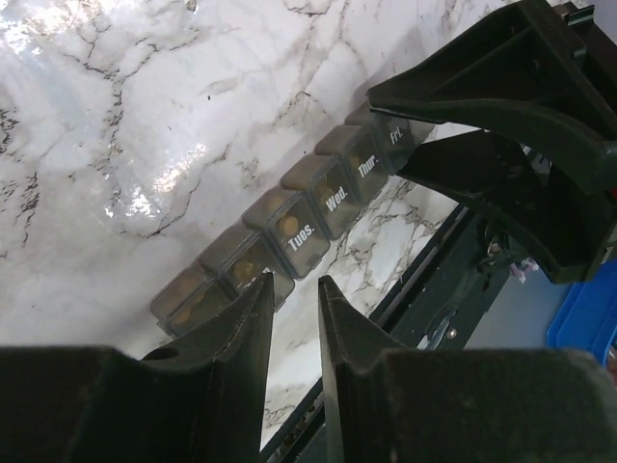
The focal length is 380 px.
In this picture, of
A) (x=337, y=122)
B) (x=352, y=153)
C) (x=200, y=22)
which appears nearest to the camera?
(x=200, y=22)

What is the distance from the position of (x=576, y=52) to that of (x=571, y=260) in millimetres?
89

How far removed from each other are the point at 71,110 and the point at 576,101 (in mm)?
181

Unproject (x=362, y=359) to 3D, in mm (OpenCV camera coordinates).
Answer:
(10, 23, 70)

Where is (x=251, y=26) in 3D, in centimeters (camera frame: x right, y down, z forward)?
(-2.7, -9.4, 16.8)

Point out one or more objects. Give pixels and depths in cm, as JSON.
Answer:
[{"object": "containers", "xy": [308, 207], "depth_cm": 17.7}]

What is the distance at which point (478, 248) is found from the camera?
38.1 cm

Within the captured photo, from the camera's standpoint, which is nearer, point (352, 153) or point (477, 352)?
point (477, 352)

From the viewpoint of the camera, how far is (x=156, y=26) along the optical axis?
141 millimetres

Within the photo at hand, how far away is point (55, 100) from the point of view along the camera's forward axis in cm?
12.4

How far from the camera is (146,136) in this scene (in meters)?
0.15

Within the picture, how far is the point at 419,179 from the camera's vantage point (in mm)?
224

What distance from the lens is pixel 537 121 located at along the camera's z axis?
14.0 cm

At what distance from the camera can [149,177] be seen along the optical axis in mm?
150

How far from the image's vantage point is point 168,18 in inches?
5.65

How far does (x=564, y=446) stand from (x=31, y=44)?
159 mm

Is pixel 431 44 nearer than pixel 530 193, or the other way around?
pixel 530 193

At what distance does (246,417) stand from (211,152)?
0.12 m
